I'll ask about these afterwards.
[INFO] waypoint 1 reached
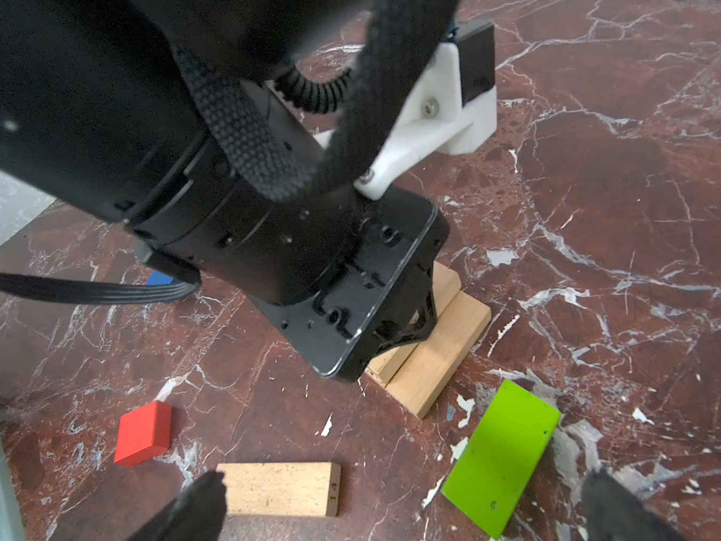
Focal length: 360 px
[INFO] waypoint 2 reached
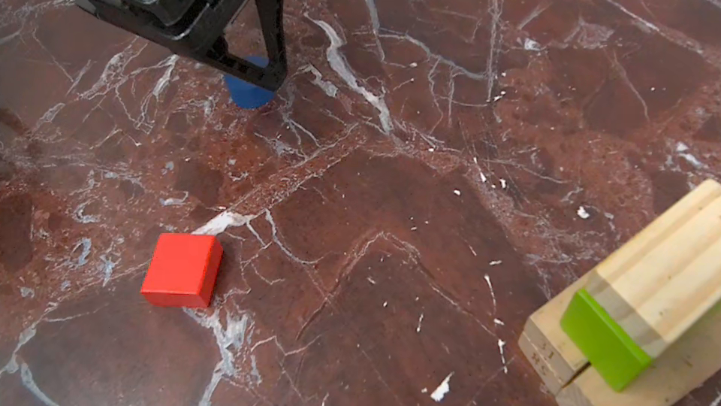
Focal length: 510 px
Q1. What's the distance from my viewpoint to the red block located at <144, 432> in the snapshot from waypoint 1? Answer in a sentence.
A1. The distance between the lens and the red block located at <144, 432> in the snapshot from waypoint 1 is 9.5 inches.

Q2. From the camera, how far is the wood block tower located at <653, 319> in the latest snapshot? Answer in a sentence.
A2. Measured from the camera, the wood block tower located at <653, 319> in the latest snapshot is 6.2 inches away.

